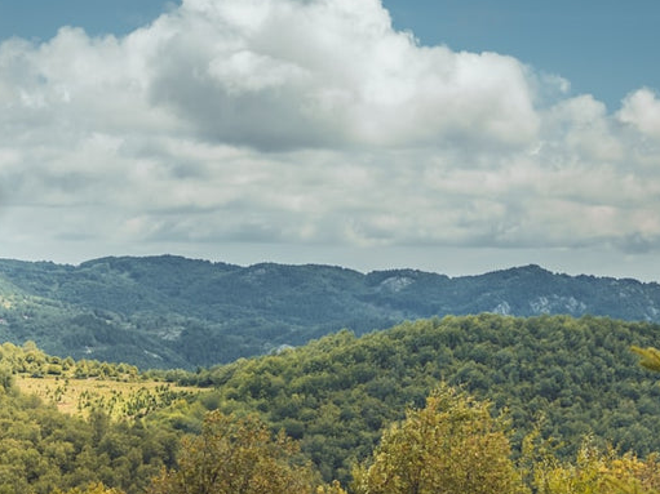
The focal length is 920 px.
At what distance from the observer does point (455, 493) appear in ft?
102

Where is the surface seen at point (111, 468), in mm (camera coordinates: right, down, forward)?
(-18524, 18901, 77042)

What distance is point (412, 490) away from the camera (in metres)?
31.3

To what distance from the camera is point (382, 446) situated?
32153 millimetres

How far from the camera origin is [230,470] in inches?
1509

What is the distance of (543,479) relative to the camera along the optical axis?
3322cm

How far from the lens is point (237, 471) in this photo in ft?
126

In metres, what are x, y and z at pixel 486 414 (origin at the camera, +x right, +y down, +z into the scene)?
(5.23, 5.72, 32.63)

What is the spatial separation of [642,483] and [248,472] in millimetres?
14793

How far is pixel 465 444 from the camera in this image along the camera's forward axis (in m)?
31.2

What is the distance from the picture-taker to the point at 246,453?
3853 cm

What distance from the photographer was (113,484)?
2914 inches

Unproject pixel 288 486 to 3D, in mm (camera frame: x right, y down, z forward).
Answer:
(-1801, 10145, 39299)
